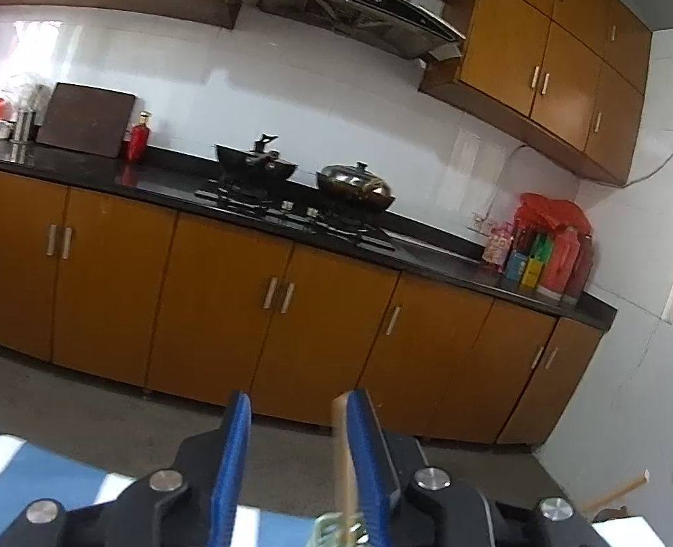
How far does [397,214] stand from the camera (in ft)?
6.515

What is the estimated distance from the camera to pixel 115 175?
1.283 m

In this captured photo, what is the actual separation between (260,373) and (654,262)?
1.843 meters

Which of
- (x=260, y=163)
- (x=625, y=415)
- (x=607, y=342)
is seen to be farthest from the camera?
(x=607, y=342)

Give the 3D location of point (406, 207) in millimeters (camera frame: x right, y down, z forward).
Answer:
(338, -321, 1985)

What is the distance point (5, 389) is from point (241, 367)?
90.3 cm

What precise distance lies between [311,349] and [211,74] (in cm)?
125.1

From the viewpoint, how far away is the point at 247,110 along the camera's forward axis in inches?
67.58

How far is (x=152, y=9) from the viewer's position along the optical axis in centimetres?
142.0

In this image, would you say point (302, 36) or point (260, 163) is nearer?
point (260, 163)

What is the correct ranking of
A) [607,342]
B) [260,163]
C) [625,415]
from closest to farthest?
[260,163], [625,415], [607,342]

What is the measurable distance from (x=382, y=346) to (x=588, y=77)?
5.328ft

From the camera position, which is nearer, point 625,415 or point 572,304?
point 625,415

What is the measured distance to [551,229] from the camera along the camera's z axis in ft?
6.192

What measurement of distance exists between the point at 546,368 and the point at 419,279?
82.3 cm

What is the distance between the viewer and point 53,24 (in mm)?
1385

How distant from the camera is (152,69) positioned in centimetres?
157.3

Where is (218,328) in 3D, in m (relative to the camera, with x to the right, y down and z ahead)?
(-0.398, 0.186, 1.367)

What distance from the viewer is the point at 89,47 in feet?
4.817

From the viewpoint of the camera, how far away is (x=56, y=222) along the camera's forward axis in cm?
114.0

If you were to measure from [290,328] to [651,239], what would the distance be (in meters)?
1.743

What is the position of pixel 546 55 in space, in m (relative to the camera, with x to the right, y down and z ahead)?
(0.959, -0.983, 1.520)

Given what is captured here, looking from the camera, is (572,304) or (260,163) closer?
(260,163)
